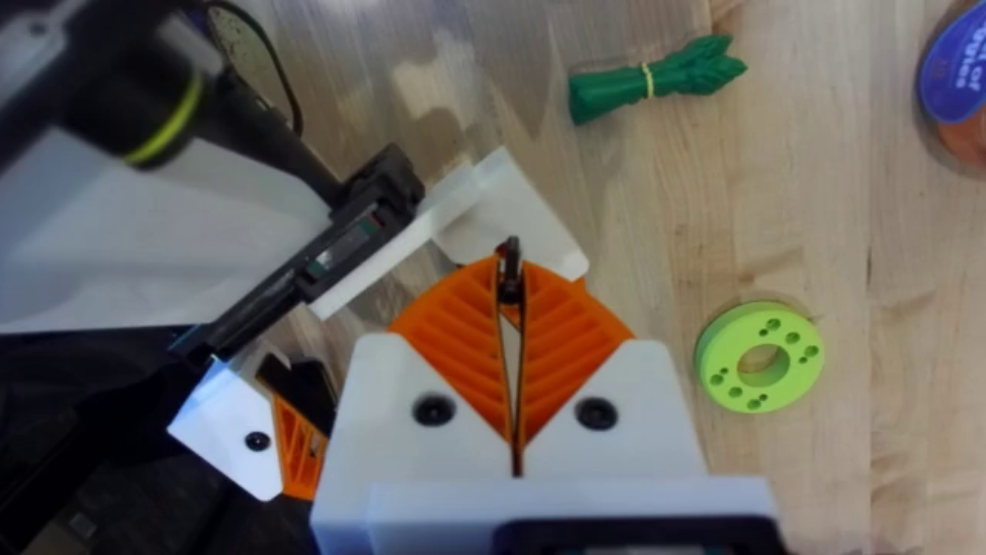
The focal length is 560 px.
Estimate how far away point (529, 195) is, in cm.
20.5
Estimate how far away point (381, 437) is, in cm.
11.3
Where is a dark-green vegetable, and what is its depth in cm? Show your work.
Location: (655, 77)
Edges: (569, 106), (734, 57)
Size in pixels = √((734 − 569)² + (106 − 57)²) = 172 px
Real size ≈ 9.8 cm
Depth = focal length × real size / size in pixels = 560 × 9.8 / 172 = 31.9 cm
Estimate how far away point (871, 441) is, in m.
0.469
